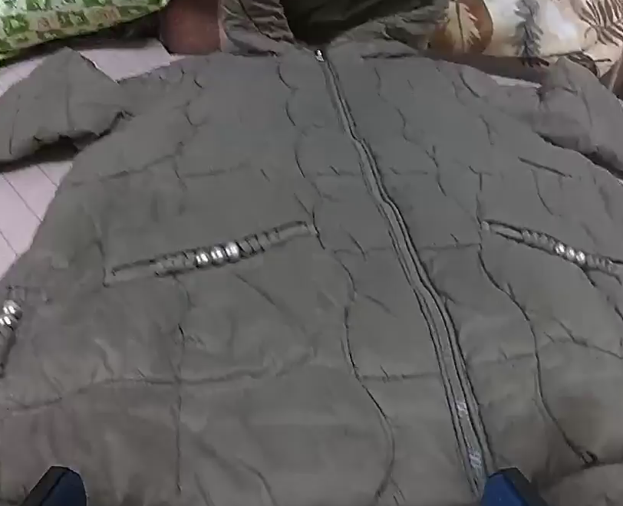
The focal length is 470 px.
**The spot at pixel (40, 464) and the spot at pixel (115, 331): how much farther off is the second one? (in centimetres)**
The spot at pixel (115, 331) is 6.2 cm farther back.

**Compute the depth of the spot at pixel (608, 225) in camera coordinates. (in centimetres)**
The camera is 35.9 cm from the spot at pixel (608, 225).

**Give the depth of the spot at pixel (1, 27) relative to the camera. (in centimetres)**
Its depth is about 56.6 cm.

**Distance of the spot at pixel (40, 464) relative to the spot at pixel (115, 331)? (in centimetres)**
It's about 8.2 cm.

**Which is closer to the camera if you compare the spot at pixel (215, 497) and the spot at pixel (130, 299)?**
The spot at pixel (215, 497) is closer to the camera.

**the depth at the spot at pixel (132, 303)? (in centimetres)**
Somewhere near 25.2 cm.

